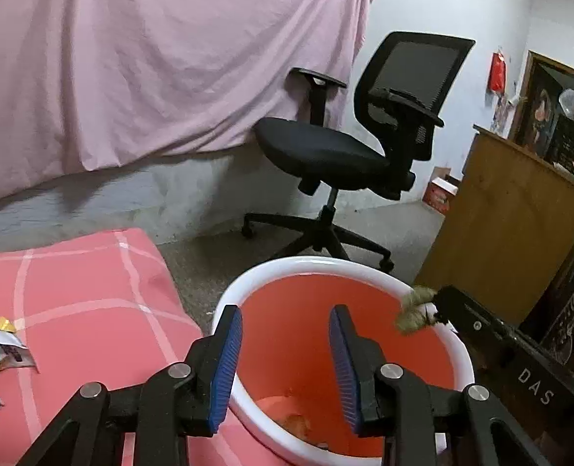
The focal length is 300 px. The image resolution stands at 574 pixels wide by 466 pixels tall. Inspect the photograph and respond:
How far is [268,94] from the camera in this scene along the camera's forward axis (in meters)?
1.016

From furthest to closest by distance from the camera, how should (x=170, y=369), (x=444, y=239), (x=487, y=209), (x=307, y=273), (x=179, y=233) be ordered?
(x=179, y=233) > (x=444, y=239) > (x=487, y=209) > (x=307, y=273) > (x=170, y=369)

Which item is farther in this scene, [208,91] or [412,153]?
[208,91]

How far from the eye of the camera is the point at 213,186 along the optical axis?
3.630 ft

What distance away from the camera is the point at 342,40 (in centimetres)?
102.7

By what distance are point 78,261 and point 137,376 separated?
13.6cm

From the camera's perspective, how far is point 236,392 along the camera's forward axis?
7.69 inches

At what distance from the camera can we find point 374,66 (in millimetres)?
1007

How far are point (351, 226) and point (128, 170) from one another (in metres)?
1.102

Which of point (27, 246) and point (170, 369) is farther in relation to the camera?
point (27, 246)

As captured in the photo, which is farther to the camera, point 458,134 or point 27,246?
point 458,134

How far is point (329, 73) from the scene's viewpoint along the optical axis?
109.0 cm

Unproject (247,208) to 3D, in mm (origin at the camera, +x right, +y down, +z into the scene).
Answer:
(-166, -101, 1255)

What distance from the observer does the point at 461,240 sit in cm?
78.5

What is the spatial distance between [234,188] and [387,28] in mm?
1060

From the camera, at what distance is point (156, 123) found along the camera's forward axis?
82.8cm

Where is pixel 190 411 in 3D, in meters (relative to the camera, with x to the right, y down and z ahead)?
(-0.025, 0.046, 0.065)

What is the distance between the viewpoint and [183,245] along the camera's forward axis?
1134mm

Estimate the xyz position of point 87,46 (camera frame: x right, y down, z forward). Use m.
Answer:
(-0.533, -0.503, 0.557)

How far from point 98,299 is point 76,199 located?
0.835 m

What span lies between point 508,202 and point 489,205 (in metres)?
0.059

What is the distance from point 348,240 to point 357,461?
3.372ft

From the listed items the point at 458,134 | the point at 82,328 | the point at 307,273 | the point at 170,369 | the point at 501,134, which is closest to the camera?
the point at 170,369
